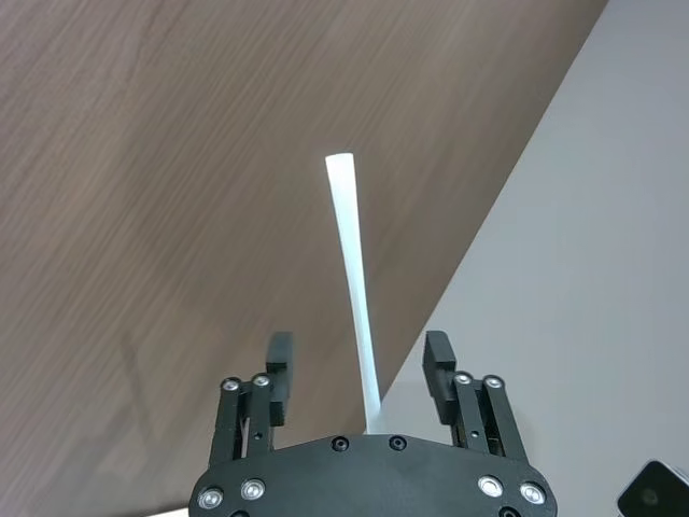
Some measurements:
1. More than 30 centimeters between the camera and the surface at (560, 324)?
Yes.
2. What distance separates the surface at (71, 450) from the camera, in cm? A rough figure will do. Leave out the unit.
28
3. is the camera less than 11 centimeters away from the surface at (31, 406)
No.
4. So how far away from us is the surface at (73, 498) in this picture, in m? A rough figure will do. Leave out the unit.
0.30
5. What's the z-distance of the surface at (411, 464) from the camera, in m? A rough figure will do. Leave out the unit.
0.09
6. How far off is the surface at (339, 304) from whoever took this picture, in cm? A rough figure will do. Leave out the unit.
49
